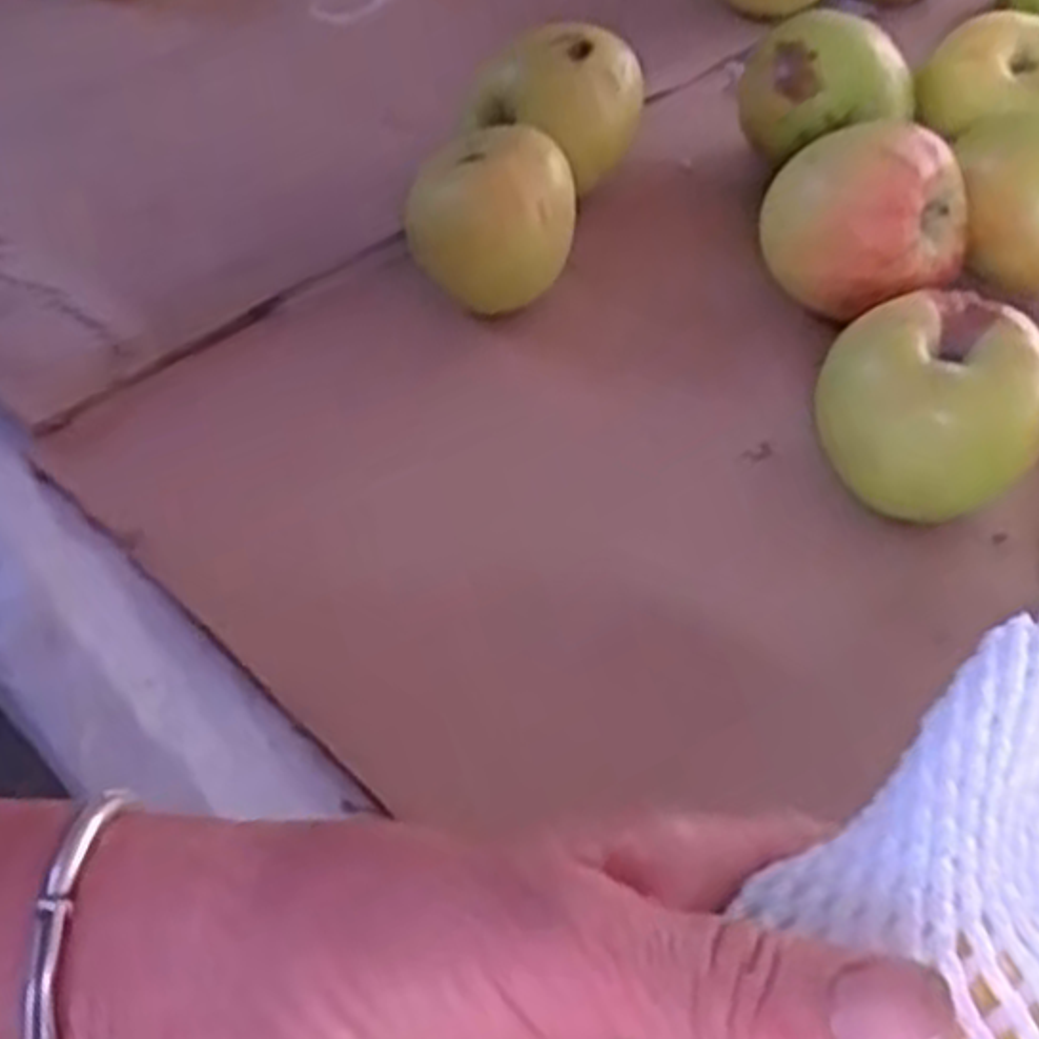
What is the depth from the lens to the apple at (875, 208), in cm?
47.8
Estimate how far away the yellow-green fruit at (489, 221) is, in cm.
49.0
